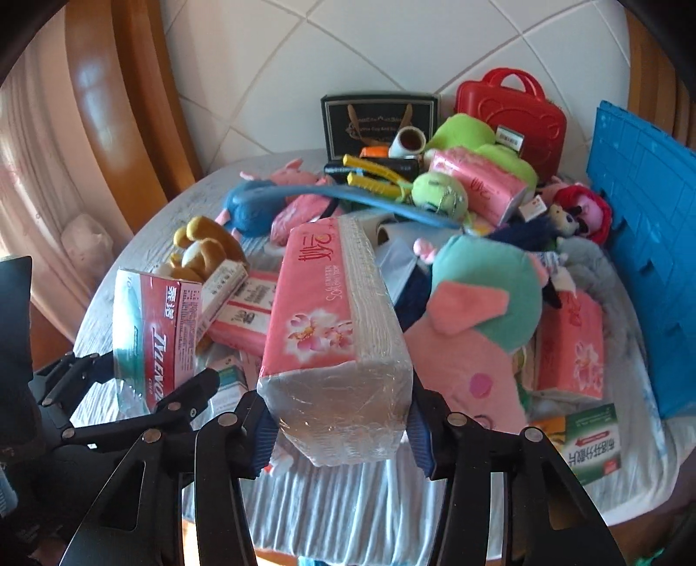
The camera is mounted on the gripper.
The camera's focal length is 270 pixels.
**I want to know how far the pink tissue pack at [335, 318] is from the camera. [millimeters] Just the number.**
100

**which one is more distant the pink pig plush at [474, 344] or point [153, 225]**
point [153, 225]

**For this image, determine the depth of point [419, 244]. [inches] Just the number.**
8.9

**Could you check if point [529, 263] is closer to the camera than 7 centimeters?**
No.

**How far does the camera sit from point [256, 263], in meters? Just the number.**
0.385

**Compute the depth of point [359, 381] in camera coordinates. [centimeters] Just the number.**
8.4

